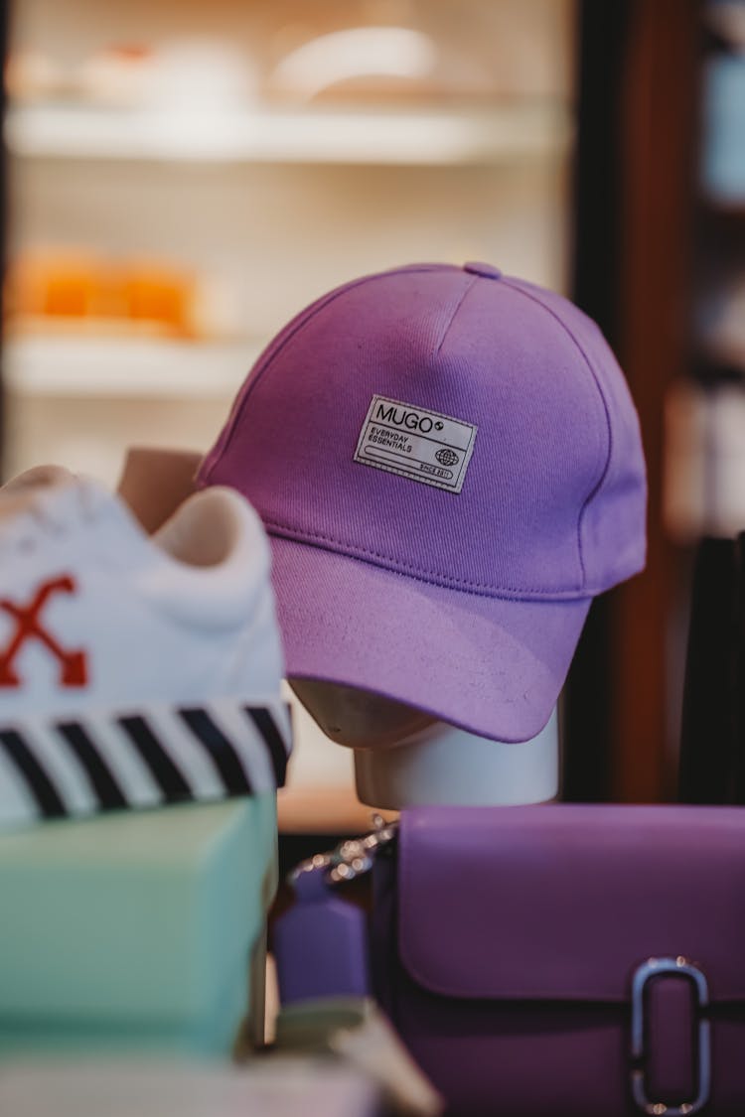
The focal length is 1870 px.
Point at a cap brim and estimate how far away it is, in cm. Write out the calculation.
Location: (423, 641)
Edge pixels: (276, 595), (562, 681)
Apparent span = √((562 − 276)² + (681 − 595)²) = 299 px
True span ≈ 12.3 cm
Distance = focal length × true span ÷ apparent span = 1870 × 12.3 ÷ 299 = 76.9 cm
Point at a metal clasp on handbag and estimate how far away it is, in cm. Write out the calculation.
Location: (350, 855)
Edge pixels: (290, 883), (397, 828)
Apparent span = √((397 − 290)² + (883 − 828)²) = 120 px
True span ≈ 4.2 cm
Distance = focal length × true span ÷ apparent span = 1870 × 4.2 ÷ 120 = 65.5 cm
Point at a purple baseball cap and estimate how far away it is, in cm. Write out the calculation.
Location: (441, 488)
Edge pixels: (404, 267), (485, 736)
Apparent span = √((485 − 404)² + (736 − 267)²) = 476 px
True span ≈ 20.1 cm
Distance = focal length × true span ÷ apparent span = 1870 × 20.1 ÷ 476 = 79.0 cm
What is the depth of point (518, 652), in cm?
78.2
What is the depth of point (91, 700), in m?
0.584
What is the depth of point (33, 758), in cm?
57.5
